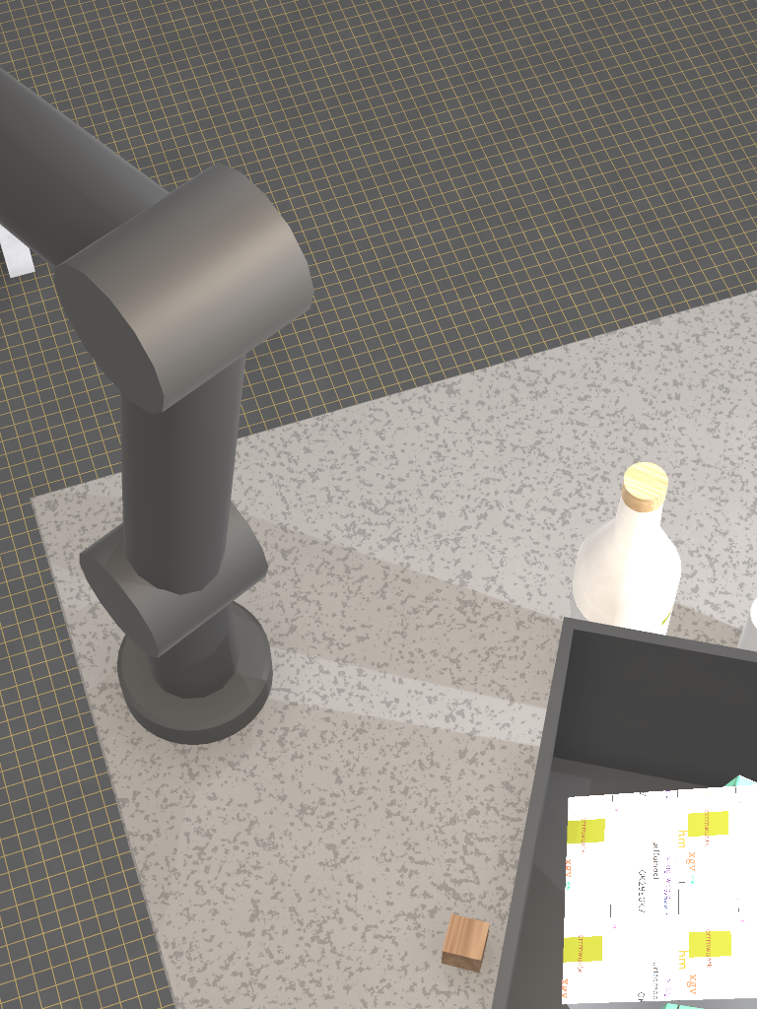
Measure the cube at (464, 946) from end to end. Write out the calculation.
Physical size ≈ 3.6 cm
Edge pixels: (459, 966), (471, 919)
Size in the image = sqrt((471 - 459)^2 + (966 - 919)^2) = 49 px
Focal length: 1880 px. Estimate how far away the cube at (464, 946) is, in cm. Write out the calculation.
Distance from the camera = focal length * physical size / size in the image = 1880 * 3.6 / 49 = 138.1 cm
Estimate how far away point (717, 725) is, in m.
1.38
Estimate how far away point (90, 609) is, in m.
1.56
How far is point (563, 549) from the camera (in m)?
1.59
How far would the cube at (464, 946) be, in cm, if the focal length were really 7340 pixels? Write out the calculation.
Distance from the camera = focal length * physical size / size in the image = 7340 * 3.6 / 49 = 539.3 cm
